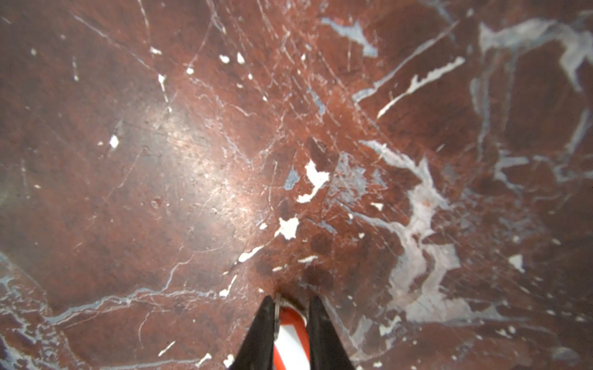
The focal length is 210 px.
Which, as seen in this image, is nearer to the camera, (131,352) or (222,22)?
(222,22)

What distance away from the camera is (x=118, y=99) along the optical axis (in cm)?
8.6

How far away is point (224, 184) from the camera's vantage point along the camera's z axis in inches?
3.54

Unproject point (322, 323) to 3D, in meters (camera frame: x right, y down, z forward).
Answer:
(0.012, 0.045, 0.073)

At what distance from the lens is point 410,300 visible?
3.71 inches

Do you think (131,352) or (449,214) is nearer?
(449,214)

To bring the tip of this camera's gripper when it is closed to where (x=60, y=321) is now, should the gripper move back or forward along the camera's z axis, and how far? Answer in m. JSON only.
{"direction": "forward", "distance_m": 0.025}

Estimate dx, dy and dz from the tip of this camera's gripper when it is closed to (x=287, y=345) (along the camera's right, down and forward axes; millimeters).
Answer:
(0, 24, 10)

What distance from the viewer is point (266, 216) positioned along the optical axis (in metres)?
0.092

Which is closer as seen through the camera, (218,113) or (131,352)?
(218,113)

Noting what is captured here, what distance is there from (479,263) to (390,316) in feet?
0.142

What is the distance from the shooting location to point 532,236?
0.083m

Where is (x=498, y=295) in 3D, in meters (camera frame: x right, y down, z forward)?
(0.090, 0.044, 0.090)

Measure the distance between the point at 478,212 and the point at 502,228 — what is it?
0.038ft

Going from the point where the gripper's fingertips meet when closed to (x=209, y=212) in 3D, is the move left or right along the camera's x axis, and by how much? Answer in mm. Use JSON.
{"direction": "left", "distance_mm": 35}

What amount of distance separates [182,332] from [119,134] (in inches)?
3.86

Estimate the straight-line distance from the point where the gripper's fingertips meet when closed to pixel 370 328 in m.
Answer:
0.043

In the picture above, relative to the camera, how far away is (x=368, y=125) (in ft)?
0.259

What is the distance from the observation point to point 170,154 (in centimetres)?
8.9

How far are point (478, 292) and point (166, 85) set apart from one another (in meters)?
0.154

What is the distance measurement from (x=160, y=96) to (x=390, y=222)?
0.346 ft

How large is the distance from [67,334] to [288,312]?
0.133 metres

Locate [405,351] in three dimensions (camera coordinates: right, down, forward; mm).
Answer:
(57, 75, 101)

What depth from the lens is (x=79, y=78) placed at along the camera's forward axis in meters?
0.085

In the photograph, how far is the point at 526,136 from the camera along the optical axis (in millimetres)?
75
